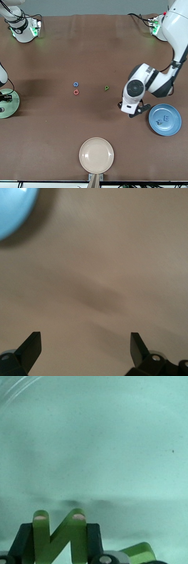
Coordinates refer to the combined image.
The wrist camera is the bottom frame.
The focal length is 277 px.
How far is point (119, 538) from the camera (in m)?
0.17
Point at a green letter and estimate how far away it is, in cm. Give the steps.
Pixel: (58, 539)
Endpoints: (34, 540), (86, 537)
Size in pixels = √((86 − 34)² + (540 − 537)²) = 52 px
Real size ≈ 2.8 cm
Distance = focal length × real size ÷ size in pixels = 277 × 2.8 ÷ 52 = 14.9 cm
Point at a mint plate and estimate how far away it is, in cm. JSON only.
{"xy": [147, 409], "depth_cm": 14.9}
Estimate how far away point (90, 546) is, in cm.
13.1
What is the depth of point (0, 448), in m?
0.16
